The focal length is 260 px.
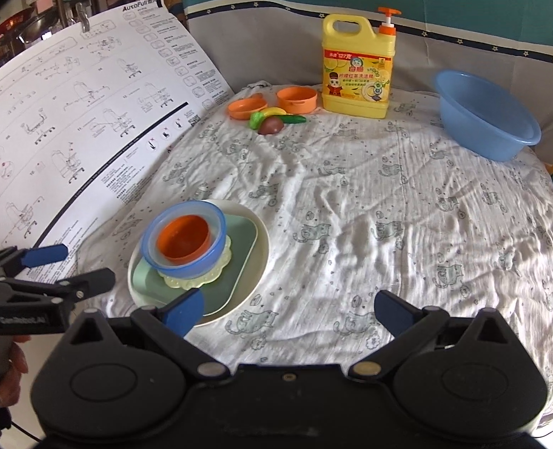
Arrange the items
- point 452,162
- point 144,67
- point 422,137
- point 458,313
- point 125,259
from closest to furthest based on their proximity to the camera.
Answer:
point 458,313 → point 125,259 → point 452,162 → point 422,137 → point 144,67

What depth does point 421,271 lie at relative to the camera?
281mm

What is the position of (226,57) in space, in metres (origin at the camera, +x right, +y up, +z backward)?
(-0.163, 0.525, -0.706)

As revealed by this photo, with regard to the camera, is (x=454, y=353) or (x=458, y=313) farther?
(x=458, y=313)

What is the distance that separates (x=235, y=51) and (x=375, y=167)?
0.59 m

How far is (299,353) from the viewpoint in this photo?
234 millimetres

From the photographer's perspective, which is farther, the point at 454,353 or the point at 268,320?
the point at 268,320

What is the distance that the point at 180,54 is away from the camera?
0.62 meters

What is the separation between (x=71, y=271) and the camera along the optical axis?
373mm

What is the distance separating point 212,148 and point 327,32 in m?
0.34

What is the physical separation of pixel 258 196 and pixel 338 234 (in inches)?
5.29

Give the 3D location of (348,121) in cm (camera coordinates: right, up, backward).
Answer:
(15.0, 21.7, -51.2)

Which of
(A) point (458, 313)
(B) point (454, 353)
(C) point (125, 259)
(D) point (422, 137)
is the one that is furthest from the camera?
(D) point (422, 137)

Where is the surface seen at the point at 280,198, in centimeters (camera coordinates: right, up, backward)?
(0.6, 3.7, -37.5)

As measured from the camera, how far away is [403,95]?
540 millimetres

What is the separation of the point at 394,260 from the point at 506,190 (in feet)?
0.99

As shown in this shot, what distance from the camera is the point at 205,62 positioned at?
2.296 ft

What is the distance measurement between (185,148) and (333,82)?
0.34 m

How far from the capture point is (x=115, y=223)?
426mm

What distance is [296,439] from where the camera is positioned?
0.118 ft

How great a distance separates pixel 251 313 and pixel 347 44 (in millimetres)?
503

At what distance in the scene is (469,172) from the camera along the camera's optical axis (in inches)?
15.29
